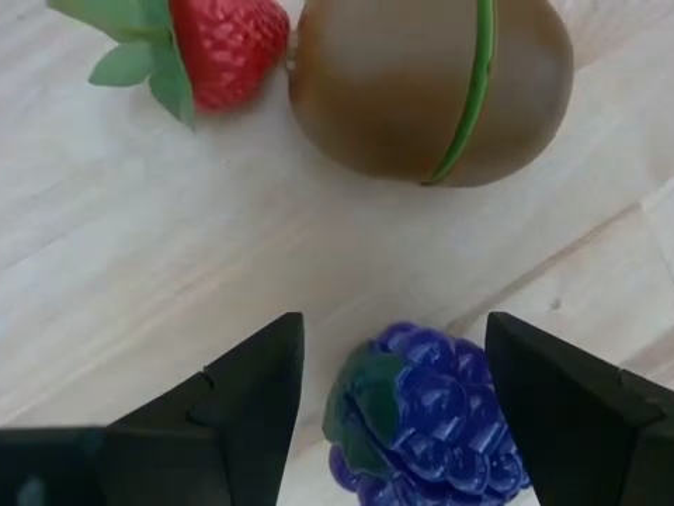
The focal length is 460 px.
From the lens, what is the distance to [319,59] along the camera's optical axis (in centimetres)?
9.2

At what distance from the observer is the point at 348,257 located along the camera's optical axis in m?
0.134

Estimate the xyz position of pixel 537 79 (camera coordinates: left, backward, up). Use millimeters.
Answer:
(-42, -93, 36)

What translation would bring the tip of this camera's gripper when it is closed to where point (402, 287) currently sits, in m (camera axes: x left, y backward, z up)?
(-0.005, -0.028, 0.010)

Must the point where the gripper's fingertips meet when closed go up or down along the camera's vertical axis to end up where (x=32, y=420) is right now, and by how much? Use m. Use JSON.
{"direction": "down", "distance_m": 0.027}

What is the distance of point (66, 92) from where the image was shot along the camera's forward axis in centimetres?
12.0

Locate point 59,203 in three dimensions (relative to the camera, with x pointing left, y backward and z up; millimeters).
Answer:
(73, -123, 13)

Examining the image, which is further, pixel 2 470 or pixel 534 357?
pixel 534 357

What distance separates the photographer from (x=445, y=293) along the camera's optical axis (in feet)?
0.455

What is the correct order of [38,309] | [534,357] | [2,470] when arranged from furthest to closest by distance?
[38,309], [534,357], [2,470]

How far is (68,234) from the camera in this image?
124 mm

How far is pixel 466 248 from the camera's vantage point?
138mm

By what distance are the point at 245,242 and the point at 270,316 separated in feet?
0.075

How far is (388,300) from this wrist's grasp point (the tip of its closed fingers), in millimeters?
29

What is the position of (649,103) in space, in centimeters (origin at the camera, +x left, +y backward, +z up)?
(-10.0, -13.9, 4.8)

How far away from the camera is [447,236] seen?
0.449 ft

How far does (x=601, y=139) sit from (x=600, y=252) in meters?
0.036

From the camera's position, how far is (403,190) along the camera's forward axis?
133 millimetres

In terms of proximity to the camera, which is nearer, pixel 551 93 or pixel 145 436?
pixel 145 436

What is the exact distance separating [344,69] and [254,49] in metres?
0.025

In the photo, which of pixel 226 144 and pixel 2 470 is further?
pixel 226 144

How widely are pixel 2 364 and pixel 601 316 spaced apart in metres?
0.180

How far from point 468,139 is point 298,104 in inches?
1.50

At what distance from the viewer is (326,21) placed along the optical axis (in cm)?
9.0

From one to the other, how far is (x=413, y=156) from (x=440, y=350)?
0.046 metres

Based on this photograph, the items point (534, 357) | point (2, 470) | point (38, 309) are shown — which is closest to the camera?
point (2, 470)

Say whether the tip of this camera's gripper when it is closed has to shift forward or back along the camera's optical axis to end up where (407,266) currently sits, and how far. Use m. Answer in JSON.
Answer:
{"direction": "forward", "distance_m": 0.028}
